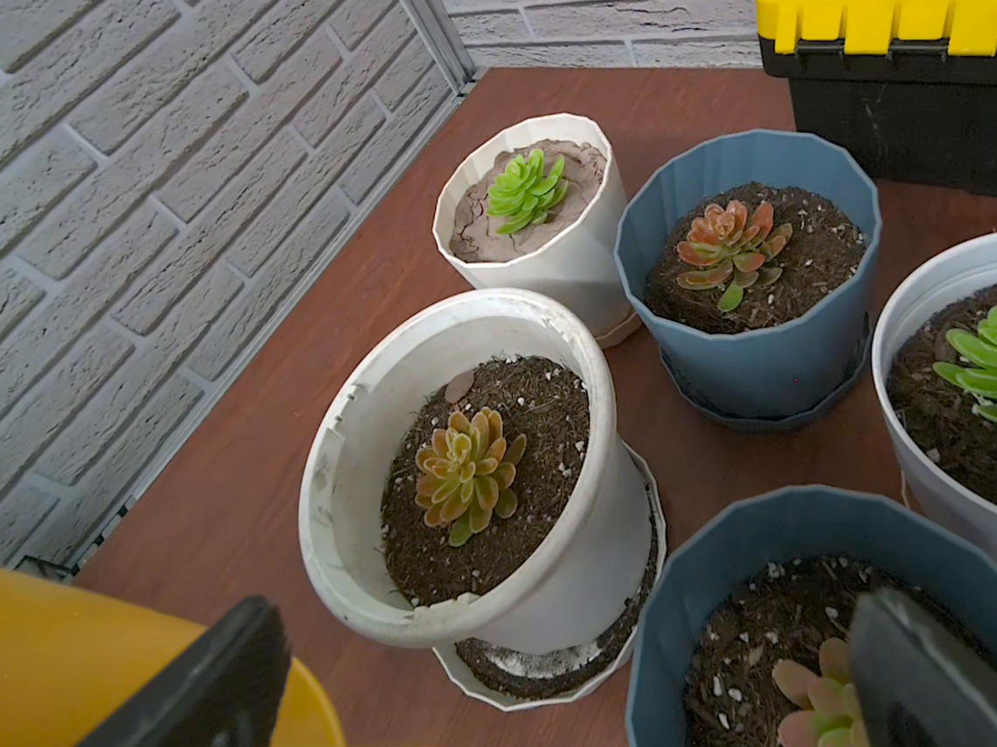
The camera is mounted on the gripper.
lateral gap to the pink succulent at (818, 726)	Right: 8.5 cm.
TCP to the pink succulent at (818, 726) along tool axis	6.0 cm.
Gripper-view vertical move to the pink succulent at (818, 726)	Down.
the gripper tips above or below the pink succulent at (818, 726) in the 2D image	Above.
